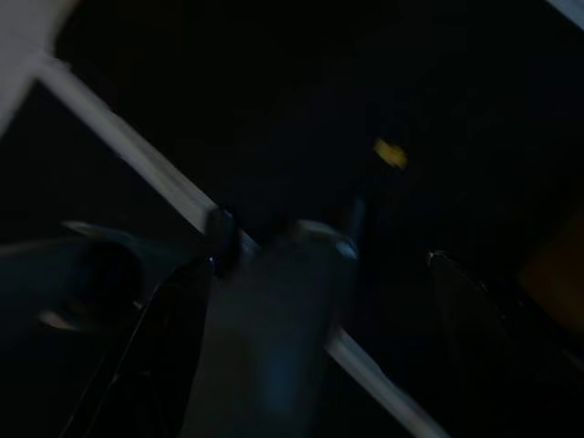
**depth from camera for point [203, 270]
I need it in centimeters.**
10 cm.

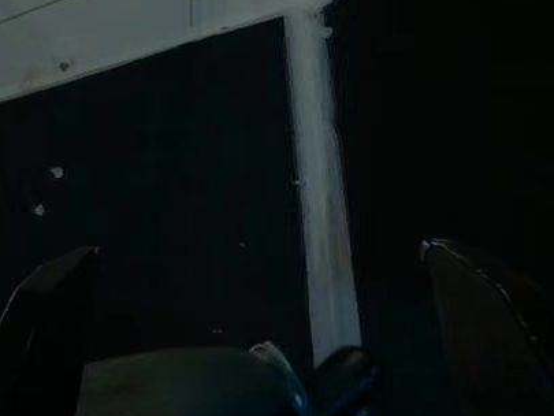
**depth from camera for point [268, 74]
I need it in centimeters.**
84 cm.

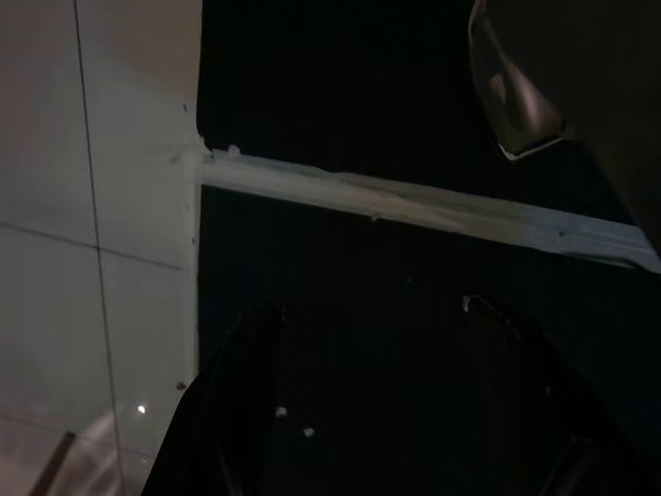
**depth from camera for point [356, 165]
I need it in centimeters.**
54 cm.

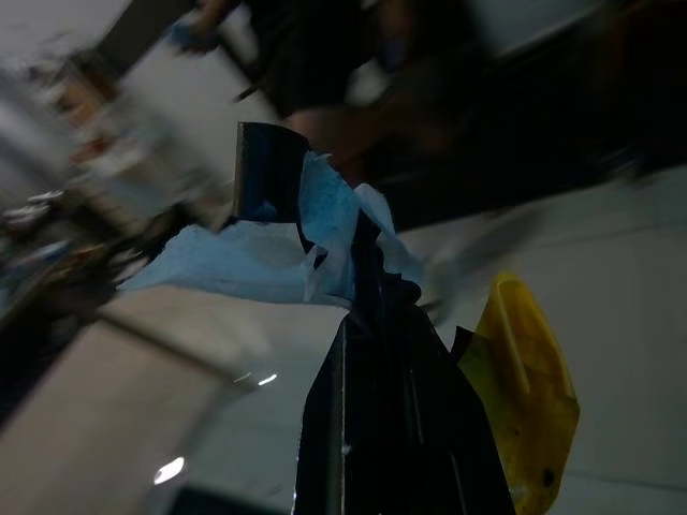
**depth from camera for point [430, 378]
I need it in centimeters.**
8 cm.

